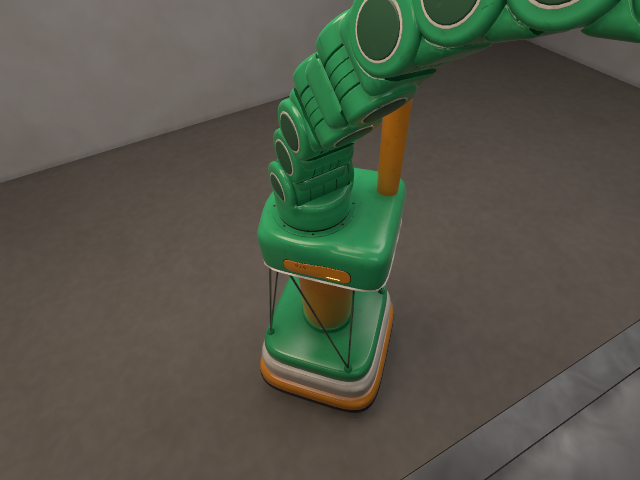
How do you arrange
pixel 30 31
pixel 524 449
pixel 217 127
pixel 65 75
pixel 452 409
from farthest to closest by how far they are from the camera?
pixel 217 127 → pixel 65 75 → pixel 30 31 → pixel 452 409 → pixel 524 449

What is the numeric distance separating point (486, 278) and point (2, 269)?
2.433 m

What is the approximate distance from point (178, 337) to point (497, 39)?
5.267ft

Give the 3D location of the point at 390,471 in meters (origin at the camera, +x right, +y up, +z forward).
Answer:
(0.238, -0.782, 1.223)

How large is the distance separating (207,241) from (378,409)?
3.879 ft

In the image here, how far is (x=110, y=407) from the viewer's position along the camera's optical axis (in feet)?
4.602

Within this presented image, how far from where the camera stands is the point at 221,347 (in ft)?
5.052

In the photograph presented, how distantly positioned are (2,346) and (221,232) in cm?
106.9

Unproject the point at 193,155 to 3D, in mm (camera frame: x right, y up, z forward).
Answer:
(-851, 569, 2436)

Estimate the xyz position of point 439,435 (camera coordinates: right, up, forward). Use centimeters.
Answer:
(42.5, -69.4, 128.6)

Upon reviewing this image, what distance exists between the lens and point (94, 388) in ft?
4.768

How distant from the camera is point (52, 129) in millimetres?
2279

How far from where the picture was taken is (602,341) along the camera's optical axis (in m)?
1.477

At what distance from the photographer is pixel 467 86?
2.850 m

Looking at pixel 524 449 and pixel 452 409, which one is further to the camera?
pixel 452 409

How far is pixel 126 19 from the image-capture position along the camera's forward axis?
81.97 inches

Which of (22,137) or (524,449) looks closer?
(524,449)

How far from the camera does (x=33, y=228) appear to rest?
205.9 cm

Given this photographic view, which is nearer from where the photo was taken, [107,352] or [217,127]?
[107,352]

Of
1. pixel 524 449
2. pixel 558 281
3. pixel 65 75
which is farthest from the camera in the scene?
pixel 65 75

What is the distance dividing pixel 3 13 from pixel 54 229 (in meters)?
1.114

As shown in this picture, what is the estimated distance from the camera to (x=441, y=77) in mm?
2964

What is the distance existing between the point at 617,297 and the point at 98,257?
2.500m
